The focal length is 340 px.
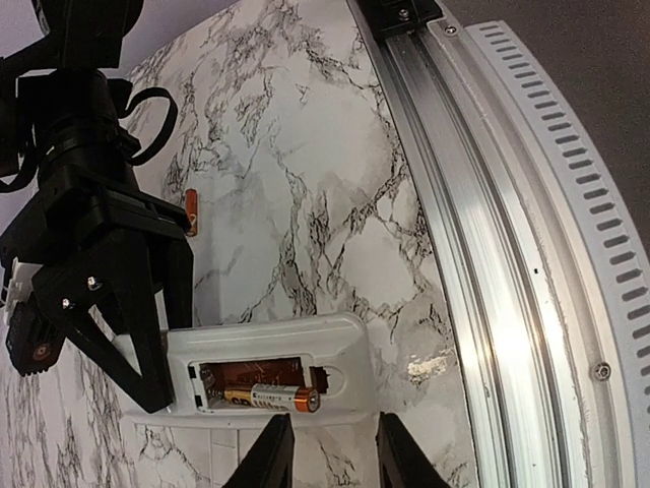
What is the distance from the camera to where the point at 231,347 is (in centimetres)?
13.4

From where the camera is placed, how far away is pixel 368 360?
13.3cm

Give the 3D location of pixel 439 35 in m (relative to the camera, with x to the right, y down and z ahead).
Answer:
(0.092, -0.185, 0.245)

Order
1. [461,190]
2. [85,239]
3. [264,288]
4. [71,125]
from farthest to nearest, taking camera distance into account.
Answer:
1. [264,288]
2. [461,190]
3. [71,125]
4. [85,239]

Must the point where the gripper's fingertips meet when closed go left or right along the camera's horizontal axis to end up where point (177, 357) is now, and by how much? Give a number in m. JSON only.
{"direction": "left", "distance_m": 0.069}

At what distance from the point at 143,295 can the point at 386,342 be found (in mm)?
128

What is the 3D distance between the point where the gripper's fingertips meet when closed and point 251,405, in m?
0.052

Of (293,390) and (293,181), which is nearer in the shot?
(293,390)

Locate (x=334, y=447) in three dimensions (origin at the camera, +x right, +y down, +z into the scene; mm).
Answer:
(2, 112, 175)

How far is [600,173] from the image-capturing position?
16.4cm

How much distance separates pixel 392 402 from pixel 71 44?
24.8cm

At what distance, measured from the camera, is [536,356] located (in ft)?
0.500

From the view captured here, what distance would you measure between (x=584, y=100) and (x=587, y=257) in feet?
0.392

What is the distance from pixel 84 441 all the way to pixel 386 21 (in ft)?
1.641

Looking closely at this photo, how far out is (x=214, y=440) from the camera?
20.2cm

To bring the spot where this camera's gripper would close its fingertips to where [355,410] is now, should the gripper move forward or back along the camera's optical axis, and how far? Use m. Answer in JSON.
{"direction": "forward", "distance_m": 0.037}

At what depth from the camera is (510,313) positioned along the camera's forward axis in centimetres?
16.5

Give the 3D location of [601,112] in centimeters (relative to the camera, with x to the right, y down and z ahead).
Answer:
(18.8, -9.7, 17.4)

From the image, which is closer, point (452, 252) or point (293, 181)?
point (452, 252)

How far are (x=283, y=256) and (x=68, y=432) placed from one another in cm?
32.1

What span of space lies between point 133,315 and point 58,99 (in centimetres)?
13.3

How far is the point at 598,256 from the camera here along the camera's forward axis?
0.153 meters

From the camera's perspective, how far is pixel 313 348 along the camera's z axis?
0.425 feet

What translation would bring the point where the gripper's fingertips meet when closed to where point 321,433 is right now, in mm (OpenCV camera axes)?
(-7, 52, 87)

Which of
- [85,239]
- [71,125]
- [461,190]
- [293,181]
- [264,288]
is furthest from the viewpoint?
[293,181]

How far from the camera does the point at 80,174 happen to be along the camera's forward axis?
111 mm

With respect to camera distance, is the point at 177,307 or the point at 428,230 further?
the point at 428,230
